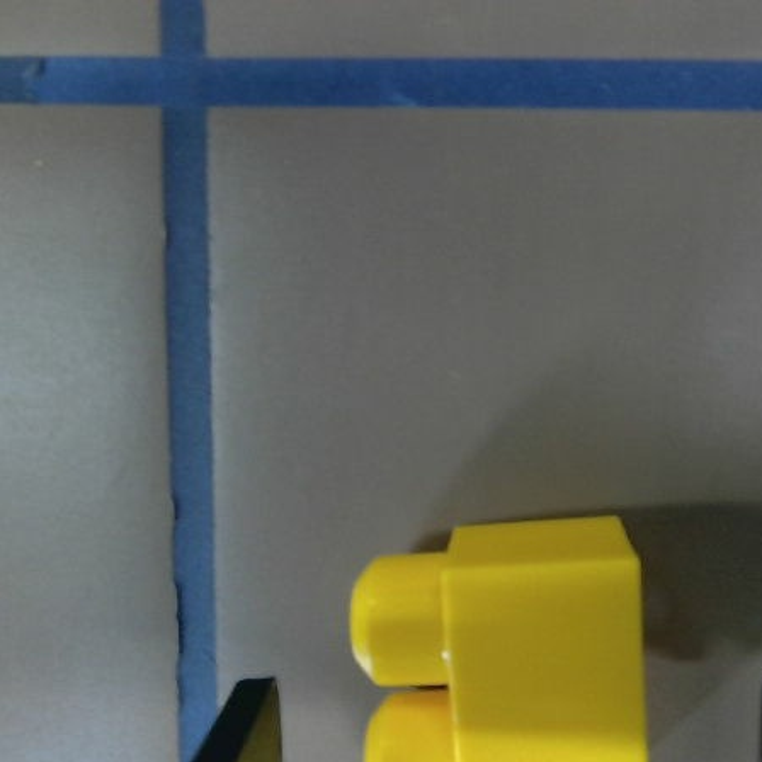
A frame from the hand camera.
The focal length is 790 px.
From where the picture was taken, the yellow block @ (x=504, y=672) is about 150mm away.
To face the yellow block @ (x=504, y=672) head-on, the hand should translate 5mm to the left and 9mm up.
